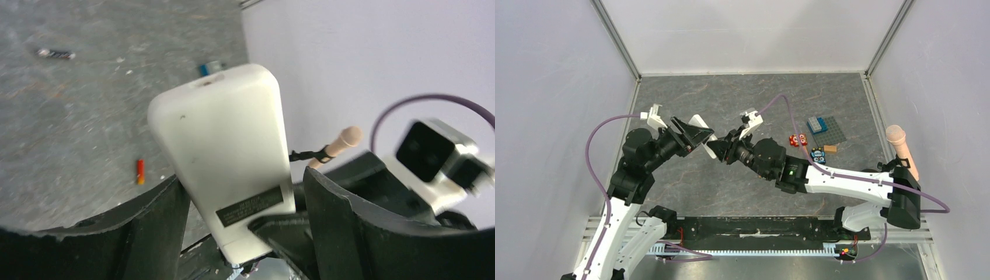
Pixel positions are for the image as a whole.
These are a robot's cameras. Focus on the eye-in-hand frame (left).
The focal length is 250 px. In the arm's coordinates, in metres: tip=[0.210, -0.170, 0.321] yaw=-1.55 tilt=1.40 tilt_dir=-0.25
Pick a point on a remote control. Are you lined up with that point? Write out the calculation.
Remote control: pixel (227, 158)
Going straight down, the gripper lands at: (29, 206)
Offset right in the picture: about -0.036 m, ignoring height (the point only appears right of the landing spot because of the viewpoint)
Offset up in the picture: about -0.002 m
Picture right, in the arm's axes = (cos(yaw), sin(yaw)) = (cos(-1.55), sin(-1.55)) = (0.021, -1.000)
Picture up, in the arm's axes = (-sin(yaw), cos(yaw)) = (1.000, 0.021)
Move = offset right * picture right + offset up * picture up = -0.036 * (0.021, -1.000) + (-0.002) * (1.000, 0.021) = (-0.003, 0.036) m
New position = tip + move = (0.210, -0.170) + (-0.003, 0.036) = (0.207, -0.134) m
Length of the move = sqrt((-0.003)^2 + 0.036^2) = 0.036 m
Lined up (within 0.02 m)? 0.036 >= 0.02, so no
